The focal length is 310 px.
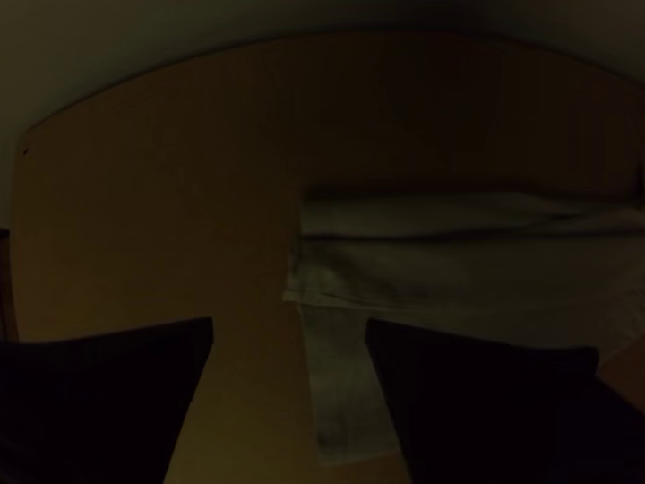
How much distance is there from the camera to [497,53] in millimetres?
236

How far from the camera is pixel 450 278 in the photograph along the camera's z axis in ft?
0.65

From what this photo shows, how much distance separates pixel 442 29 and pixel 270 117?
205 mm

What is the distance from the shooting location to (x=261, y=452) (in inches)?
7.54

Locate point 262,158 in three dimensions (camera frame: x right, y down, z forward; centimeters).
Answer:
(-4.2, -6.0, 21.4)

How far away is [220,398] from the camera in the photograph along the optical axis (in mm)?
195

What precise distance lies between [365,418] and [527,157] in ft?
0.82

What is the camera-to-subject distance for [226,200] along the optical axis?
0.689 feet

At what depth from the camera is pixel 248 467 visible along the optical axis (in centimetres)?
18.9

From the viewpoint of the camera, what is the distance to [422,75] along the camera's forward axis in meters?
0.23

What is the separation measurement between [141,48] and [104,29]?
0.04m

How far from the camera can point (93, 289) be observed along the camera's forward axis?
0.20 metres

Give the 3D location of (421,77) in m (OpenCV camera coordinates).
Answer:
(0.087, -0.138, 0.227)

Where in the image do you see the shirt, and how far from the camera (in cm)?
(453, 278), 19.8 cm

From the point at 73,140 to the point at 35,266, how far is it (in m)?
0.13
